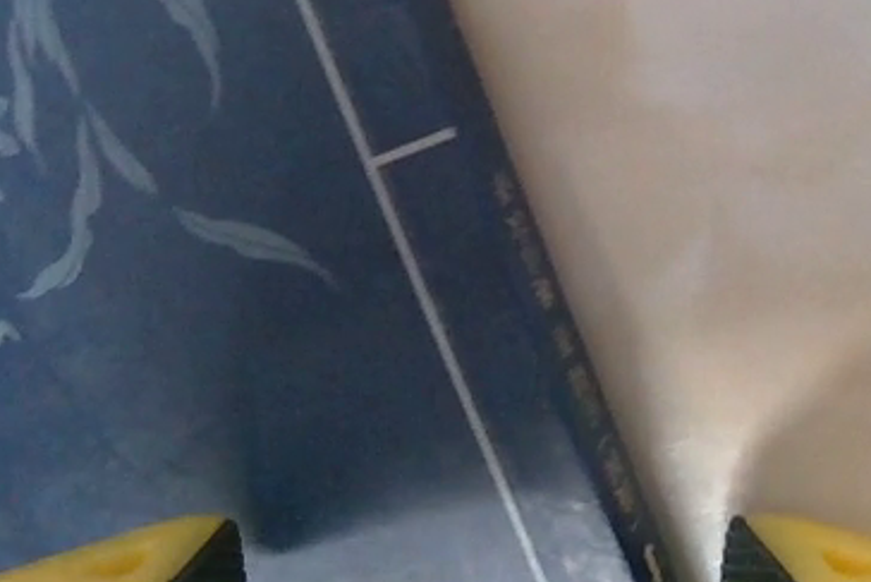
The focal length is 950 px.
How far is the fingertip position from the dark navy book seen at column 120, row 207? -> 0.054 metres
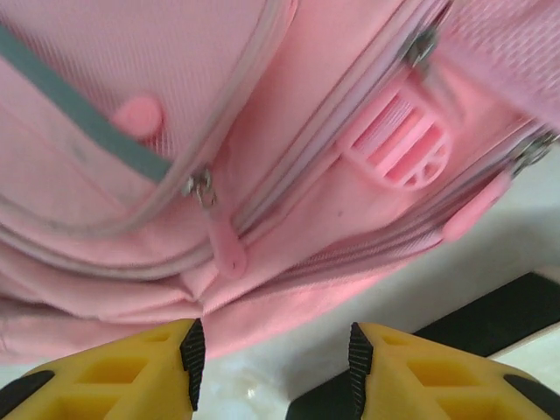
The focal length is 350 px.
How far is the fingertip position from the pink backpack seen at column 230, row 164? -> 0.070 metres
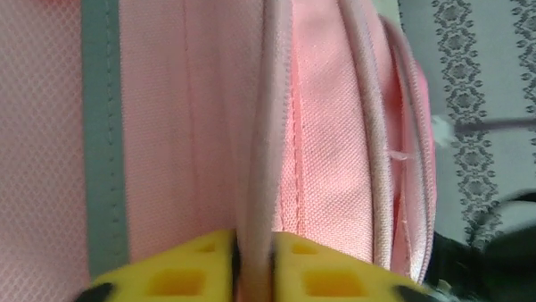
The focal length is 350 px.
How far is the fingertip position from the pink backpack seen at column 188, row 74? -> 0.052 metres
